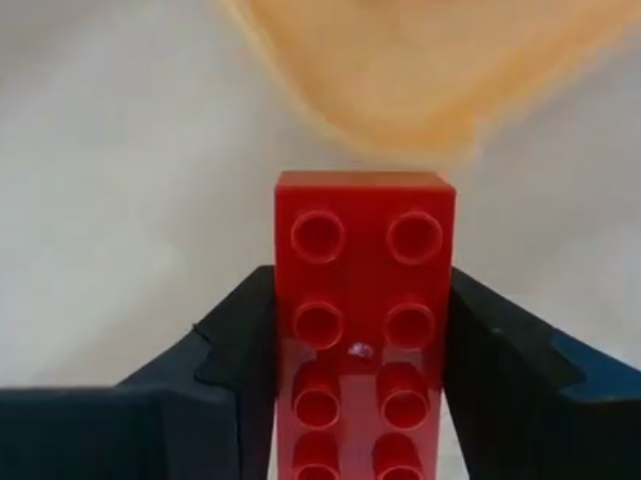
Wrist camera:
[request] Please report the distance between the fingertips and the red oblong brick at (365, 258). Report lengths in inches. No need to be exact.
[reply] 1
